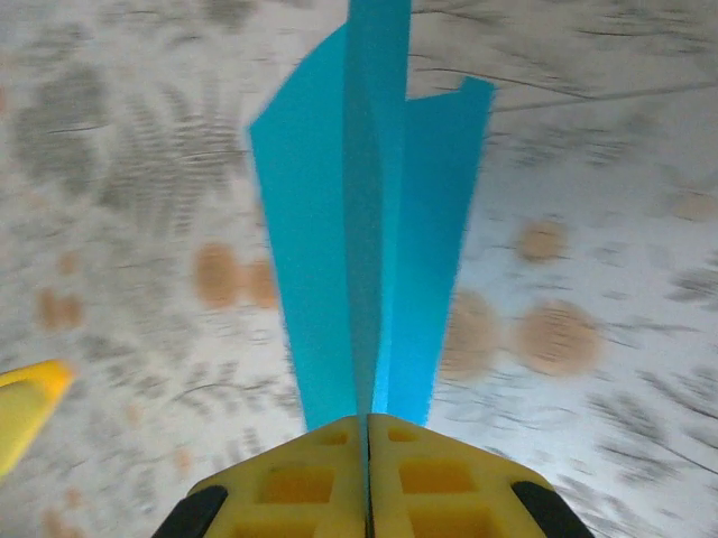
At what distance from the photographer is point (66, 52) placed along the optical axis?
333 mm

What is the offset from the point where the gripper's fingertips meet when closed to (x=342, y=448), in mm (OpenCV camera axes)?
(-4, -5, -19)

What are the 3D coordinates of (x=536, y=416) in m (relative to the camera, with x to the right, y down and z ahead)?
(0.069, 0.059, 0.173)

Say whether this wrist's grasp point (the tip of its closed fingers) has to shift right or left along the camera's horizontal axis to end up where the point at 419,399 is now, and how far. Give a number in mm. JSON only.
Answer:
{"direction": "right", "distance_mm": 24}

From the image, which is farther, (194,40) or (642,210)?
(194,40)

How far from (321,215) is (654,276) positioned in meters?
0.142

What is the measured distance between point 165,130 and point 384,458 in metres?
0.273

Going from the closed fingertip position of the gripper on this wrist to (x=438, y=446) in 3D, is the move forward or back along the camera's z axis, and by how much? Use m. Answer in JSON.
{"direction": "back", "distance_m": 0.019}

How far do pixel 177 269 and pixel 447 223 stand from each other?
18.3cm

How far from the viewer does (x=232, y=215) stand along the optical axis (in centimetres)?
25.2

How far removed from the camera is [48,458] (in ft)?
1.294

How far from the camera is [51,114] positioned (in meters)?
0.351

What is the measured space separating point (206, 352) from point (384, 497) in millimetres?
235

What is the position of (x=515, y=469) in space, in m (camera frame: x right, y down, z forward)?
(0.023, 0.030, 0.066)

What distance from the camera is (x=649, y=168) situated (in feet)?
0.486

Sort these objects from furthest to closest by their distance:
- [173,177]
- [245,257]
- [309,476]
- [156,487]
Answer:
1. [156,487]
2. [173,177]
3. [245,257]
4. [309,476]

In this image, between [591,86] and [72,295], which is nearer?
[591,86]

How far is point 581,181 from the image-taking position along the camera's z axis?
0.159 meters

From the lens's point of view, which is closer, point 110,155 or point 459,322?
point 459,322

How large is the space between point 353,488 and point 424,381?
13.7 centimetres

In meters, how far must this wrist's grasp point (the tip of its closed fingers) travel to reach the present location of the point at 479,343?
0.102

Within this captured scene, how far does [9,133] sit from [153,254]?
0.761ft

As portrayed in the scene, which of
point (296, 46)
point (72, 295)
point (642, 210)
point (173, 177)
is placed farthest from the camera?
point (72, 295)

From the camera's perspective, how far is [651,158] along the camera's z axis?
148 millimetres

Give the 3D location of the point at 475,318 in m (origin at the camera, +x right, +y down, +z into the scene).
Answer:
(0.047, 0.021, 0.183)

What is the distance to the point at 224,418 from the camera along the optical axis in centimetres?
26.7

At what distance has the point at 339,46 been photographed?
0.682 ft
